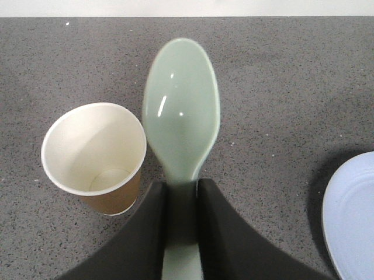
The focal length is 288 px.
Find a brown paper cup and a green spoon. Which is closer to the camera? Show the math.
Brown paper cup: pixel (93, 149), depth ≈ 29.5 cm
Green spoon: pixel (180, 110), depth ≈ 13.1 cm
Depths: 13.1 < 29.5
Answer: green spoon
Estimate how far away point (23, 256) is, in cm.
31.7
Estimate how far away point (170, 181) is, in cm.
11.2
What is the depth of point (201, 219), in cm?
10.2
